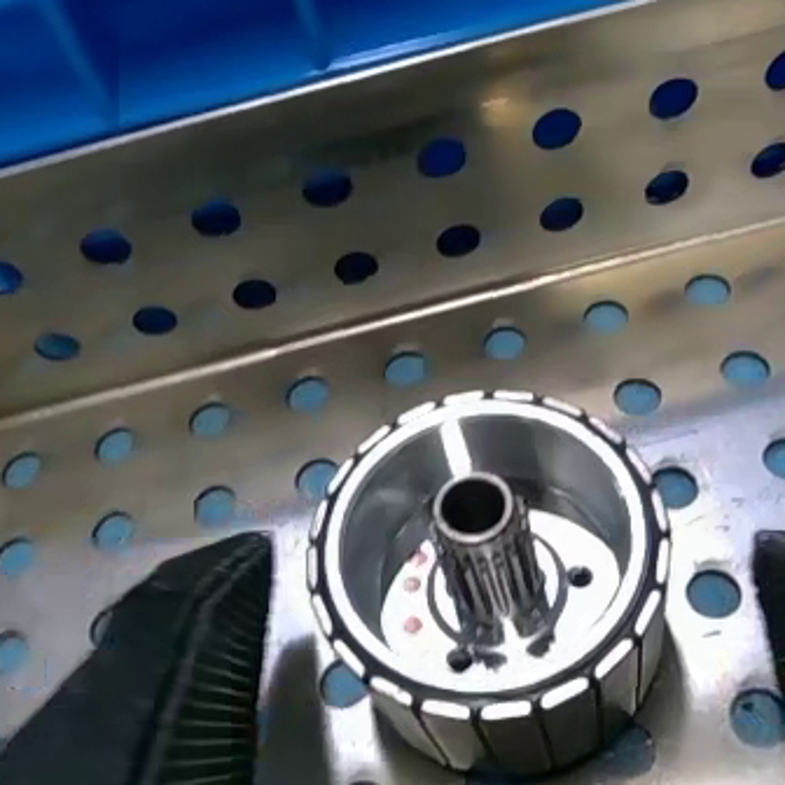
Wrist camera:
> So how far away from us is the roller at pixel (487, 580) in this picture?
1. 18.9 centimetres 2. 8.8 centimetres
2. 8.8 centimetres
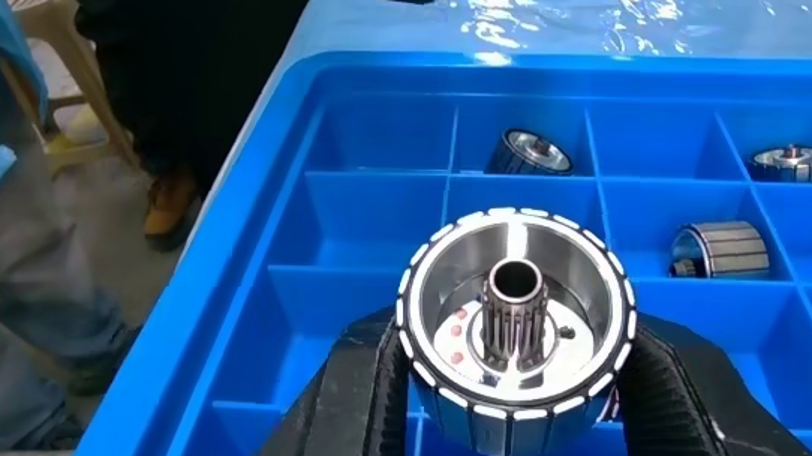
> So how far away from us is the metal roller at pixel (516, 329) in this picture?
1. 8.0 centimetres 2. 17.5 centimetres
1. 8.0 centimetres
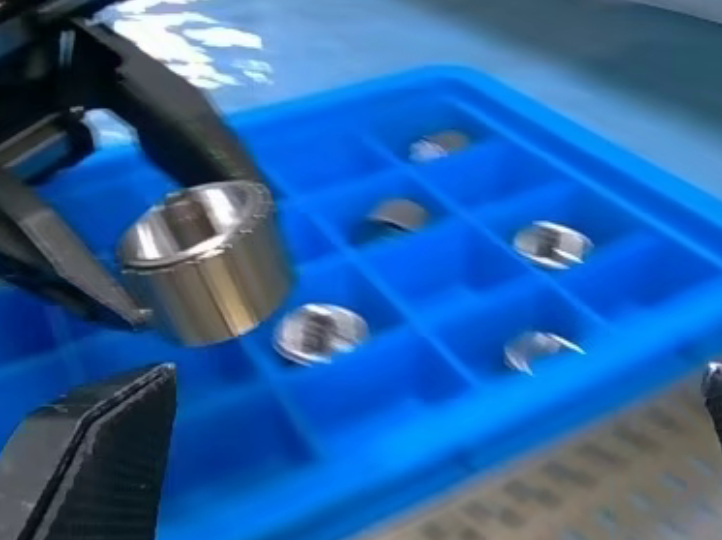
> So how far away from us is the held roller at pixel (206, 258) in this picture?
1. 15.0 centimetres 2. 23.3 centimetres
1. 15.0 centimetres
